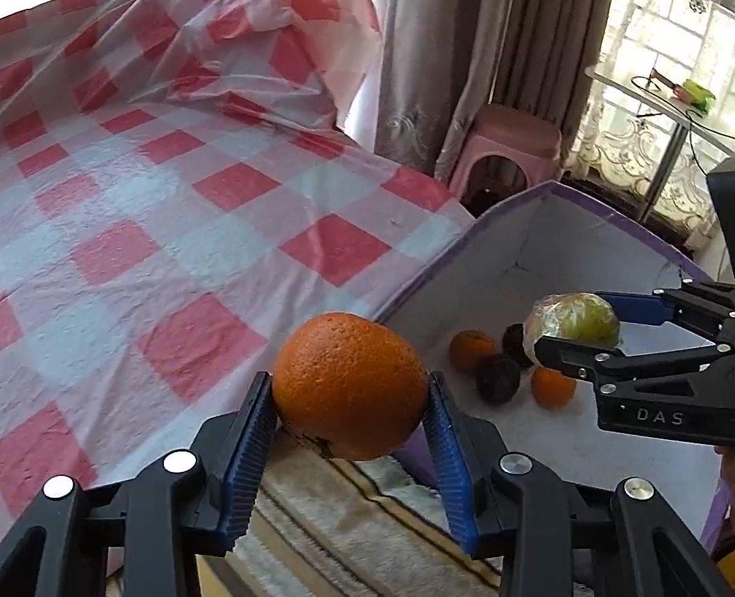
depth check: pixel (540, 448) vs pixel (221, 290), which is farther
pixel (540, 448)
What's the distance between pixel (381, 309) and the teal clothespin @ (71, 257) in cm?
not in the image
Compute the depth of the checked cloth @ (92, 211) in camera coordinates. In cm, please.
28.1 centimeters
